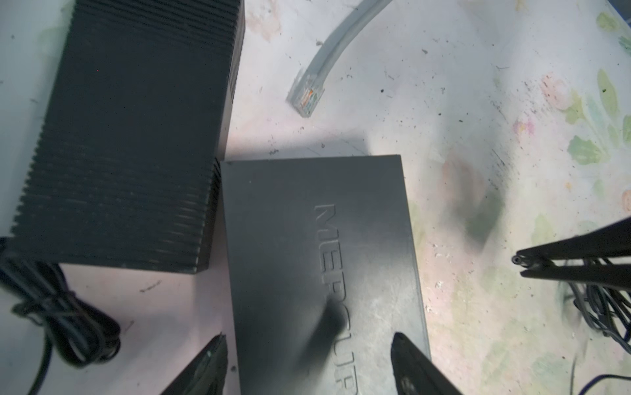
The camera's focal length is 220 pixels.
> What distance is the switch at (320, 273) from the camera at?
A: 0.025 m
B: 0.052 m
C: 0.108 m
C
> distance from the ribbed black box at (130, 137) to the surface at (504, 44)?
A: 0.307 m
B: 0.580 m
A
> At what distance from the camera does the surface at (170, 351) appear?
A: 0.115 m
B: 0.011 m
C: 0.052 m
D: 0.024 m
A
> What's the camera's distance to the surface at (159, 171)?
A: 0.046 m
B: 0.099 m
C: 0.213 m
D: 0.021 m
B
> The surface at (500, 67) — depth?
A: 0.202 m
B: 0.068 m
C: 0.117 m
A
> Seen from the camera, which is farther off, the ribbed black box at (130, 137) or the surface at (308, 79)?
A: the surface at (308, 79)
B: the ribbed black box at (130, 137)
A
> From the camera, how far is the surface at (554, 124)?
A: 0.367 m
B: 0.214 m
B
